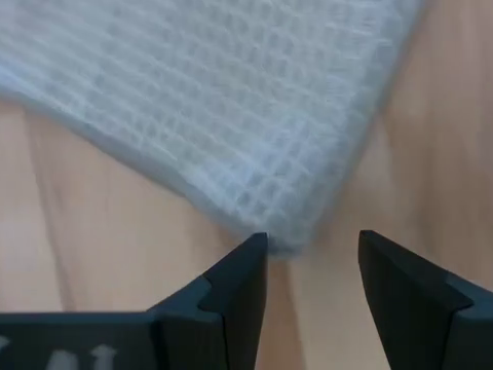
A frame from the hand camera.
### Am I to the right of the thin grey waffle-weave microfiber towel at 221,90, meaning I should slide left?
Yes

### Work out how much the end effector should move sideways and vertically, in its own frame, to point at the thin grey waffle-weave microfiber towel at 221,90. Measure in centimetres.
3.4 centimetres left, then 4.7 centimetres up

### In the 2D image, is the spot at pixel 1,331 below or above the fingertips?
Below

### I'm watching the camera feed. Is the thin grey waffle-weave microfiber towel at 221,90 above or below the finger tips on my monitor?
Above

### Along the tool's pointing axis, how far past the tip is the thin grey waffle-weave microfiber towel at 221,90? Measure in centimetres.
~4.1 centimetres

